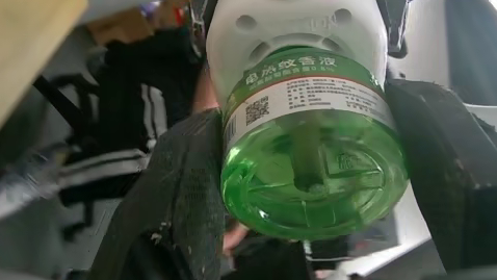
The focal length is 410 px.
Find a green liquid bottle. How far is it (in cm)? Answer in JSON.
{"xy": [315, 171], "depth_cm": 8.8}
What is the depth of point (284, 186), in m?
0.092
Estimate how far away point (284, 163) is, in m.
0.088
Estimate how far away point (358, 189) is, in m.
0.092
